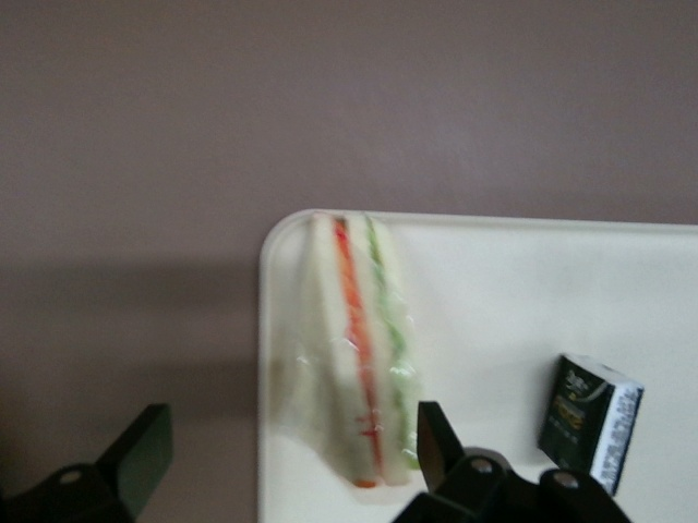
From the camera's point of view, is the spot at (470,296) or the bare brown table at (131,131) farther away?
the spot at (470,296)
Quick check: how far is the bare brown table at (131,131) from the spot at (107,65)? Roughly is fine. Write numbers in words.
thirty-nine millimetres
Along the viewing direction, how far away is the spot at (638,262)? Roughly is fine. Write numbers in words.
three hundred four millimetres
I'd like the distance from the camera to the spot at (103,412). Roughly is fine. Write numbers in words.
two hundred seventy-three millimetres
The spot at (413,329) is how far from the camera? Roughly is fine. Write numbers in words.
two hundred ninety millimetres
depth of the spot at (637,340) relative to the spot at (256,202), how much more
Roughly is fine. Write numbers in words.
forty-five millimetres
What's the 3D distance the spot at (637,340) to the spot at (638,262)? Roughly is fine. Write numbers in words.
fifty-nine millimetres
